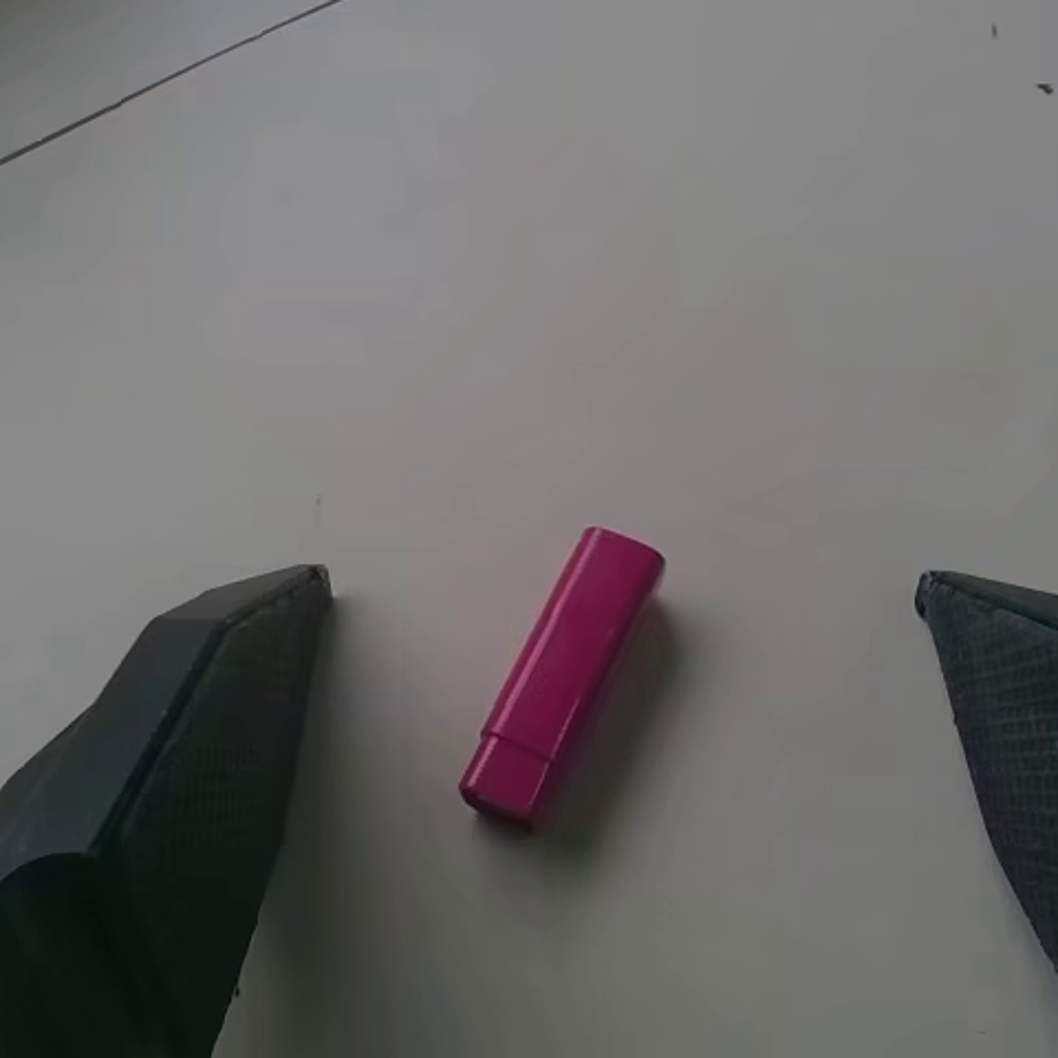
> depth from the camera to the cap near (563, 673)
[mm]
87 mm.
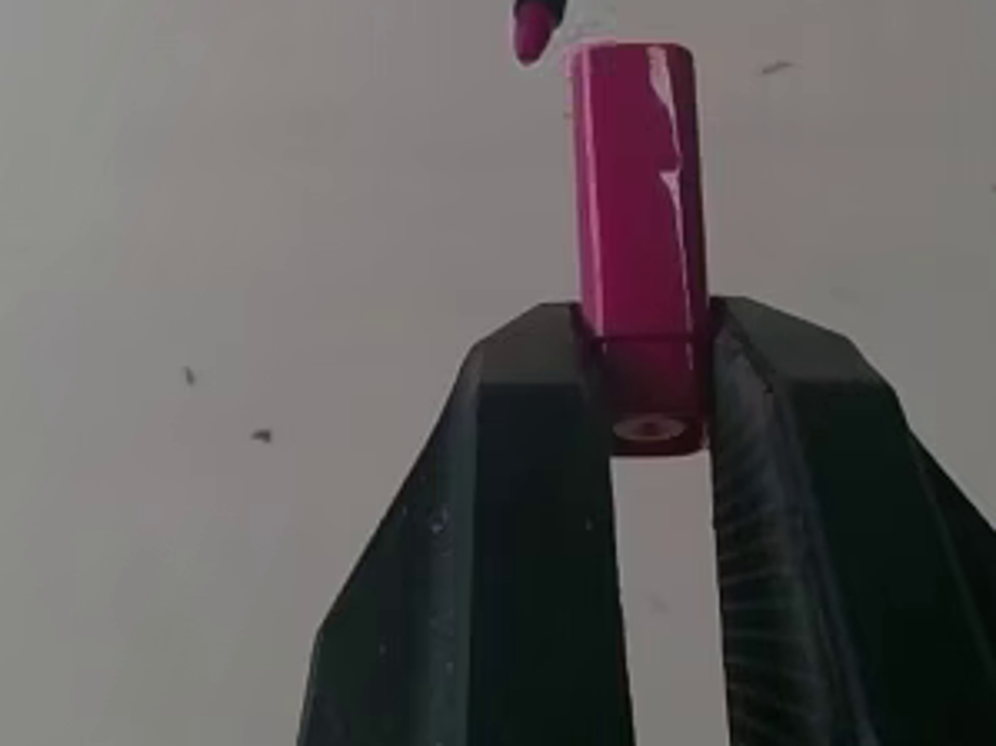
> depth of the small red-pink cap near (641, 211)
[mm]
98 mm.
